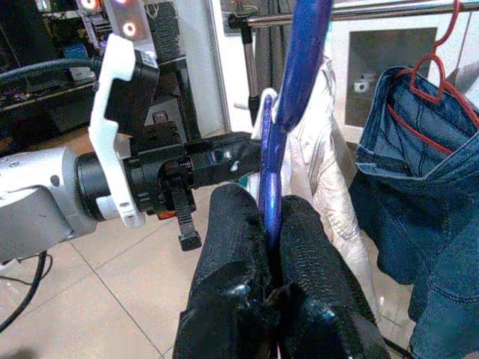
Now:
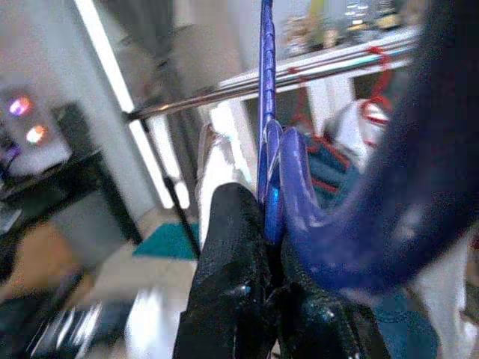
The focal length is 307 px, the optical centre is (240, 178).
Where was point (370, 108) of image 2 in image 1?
out of view
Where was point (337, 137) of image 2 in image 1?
[467, 92]
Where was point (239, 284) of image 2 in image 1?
on the gripper
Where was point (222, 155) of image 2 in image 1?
[326, 84]
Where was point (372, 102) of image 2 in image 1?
out of view
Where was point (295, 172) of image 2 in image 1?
moved
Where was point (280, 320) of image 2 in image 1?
on the gripper
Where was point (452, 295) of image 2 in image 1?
out of view
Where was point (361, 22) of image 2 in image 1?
out of view
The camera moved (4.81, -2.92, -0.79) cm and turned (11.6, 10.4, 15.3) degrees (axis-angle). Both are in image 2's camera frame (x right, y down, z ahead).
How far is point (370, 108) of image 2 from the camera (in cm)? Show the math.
Same point in image 1: out of view, so can't triangulate
Estimated depth: about 48.1 cm
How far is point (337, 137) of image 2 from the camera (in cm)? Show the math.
Same point in image 1: (467, 92)
Lens distortion: small
Without the rotation = (467, 92) rotated by (-11.6, -10.4, -15.3) degrees = (365, 119)
Disparity in x = 365 - 337 = 28 px
Pixels from centre = 365 - 240 = 125 px
Depth = (focal length * move right - pixels from centre * move ahead) / disparity = (307 * 4.81 - 125 * (-0.79)) / 28 = (1476.67 - (-98.75)) / 28 = 1575.42 / 28 = 56.3 cm
